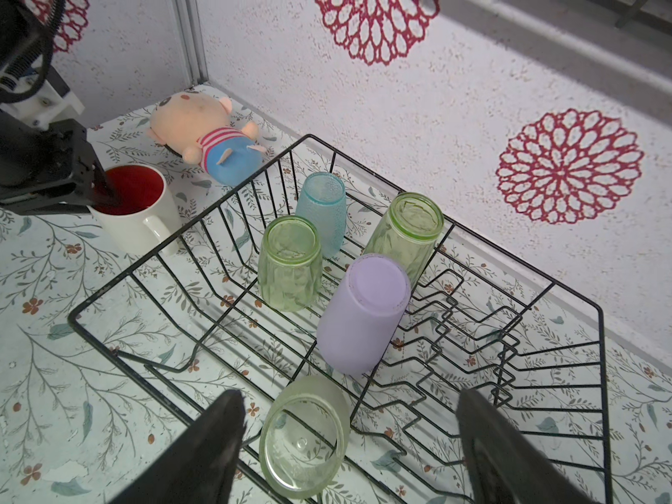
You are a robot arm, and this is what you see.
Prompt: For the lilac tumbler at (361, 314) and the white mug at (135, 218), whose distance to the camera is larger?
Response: the white mug

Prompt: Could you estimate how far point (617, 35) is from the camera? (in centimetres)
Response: 28.5 centimetres

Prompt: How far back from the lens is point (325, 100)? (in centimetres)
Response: 54.0 centimetres

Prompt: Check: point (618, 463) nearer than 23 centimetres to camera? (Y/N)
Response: N

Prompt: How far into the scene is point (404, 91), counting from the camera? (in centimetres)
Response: 45.1 centimetres

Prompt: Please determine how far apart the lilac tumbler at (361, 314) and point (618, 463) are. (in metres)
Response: 0.416 metres

